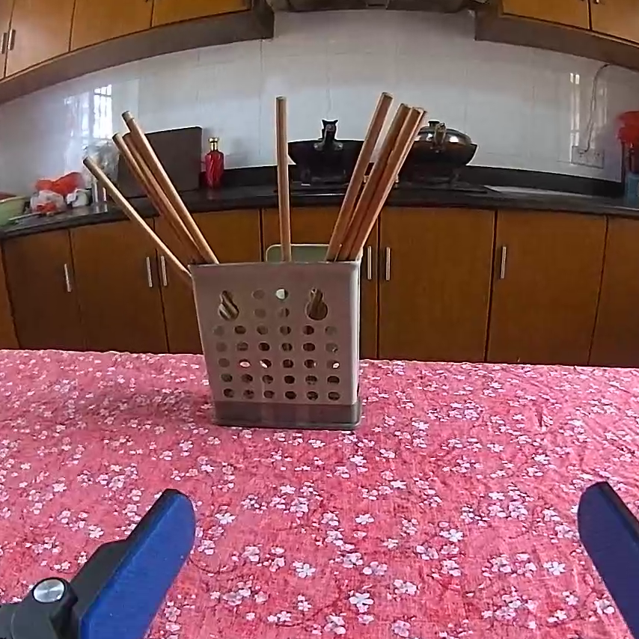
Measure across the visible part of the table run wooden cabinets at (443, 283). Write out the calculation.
Physical size ≈ 38.3 cm
Edge pixels: (377, 281), (490, 286)
Apparent size = √((490 − 377)² + (286 − 281)²) = 113 px
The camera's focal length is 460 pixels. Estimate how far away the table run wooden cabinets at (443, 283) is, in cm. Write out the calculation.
Distance from the camera = focal length × physical size ÷ apparent size = 460 × 38.3 ÷ 113 = 155.9 cm
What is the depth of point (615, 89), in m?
1.767
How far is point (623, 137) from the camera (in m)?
1.779
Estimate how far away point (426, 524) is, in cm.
28.3
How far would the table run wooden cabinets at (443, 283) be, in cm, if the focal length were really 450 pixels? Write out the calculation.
Distance from the camera = focal length × physical size ÷ apparent size = 450 × 38.3 ÷ 113 = 152.5 cm
